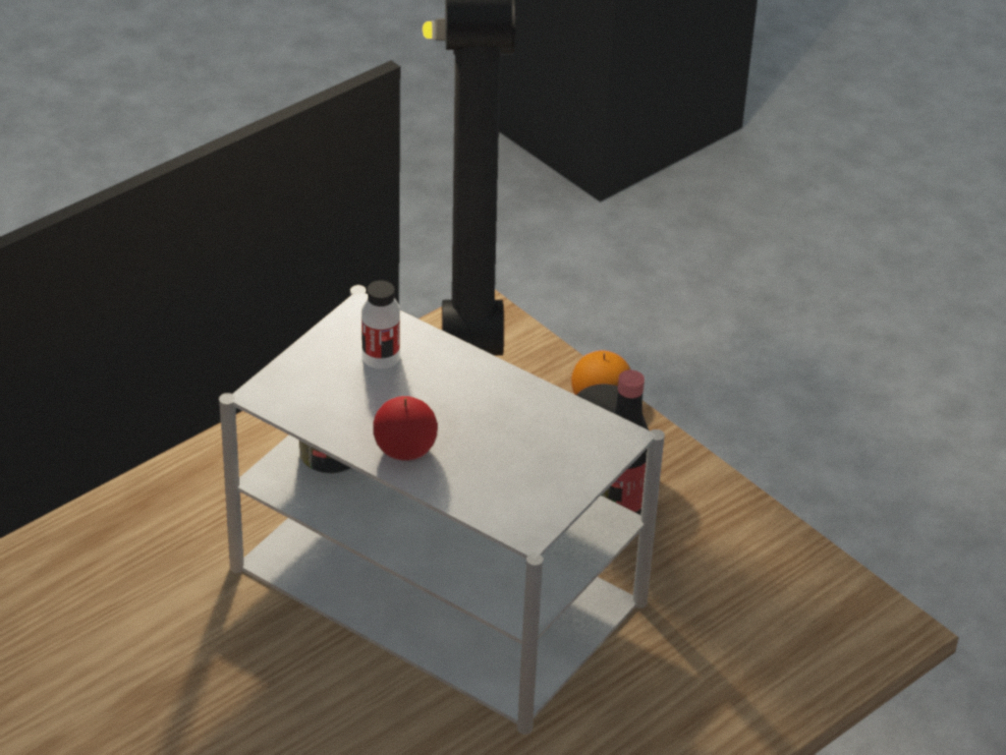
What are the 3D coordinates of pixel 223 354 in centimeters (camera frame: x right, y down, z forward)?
(-38.3, -3.2, 328.6)

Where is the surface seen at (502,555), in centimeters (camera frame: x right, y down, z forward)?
(-0.1, 19.9, 268.4)

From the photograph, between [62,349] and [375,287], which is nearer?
[375,287]

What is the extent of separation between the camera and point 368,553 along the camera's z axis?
2680 mm

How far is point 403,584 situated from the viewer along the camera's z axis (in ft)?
9.28

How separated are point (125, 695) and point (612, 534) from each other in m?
0.58

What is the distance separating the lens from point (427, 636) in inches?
108.93

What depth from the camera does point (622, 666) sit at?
275.1cm

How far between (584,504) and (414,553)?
230 mm

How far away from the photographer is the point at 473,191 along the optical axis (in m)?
2.82

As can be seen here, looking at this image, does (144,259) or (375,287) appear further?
(144,259)

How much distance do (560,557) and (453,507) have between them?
188mm

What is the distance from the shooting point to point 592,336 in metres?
4.14

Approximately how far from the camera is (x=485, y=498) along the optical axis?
2.56 m

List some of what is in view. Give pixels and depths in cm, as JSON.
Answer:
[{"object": "bottle", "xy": [380, 326], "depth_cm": 267.6}]

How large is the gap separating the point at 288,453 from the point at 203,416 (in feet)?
1.82

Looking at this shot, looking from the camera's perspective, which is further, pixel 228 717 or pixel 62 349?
pixel 62 349

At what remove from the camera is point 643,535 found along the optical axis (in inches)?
107.92
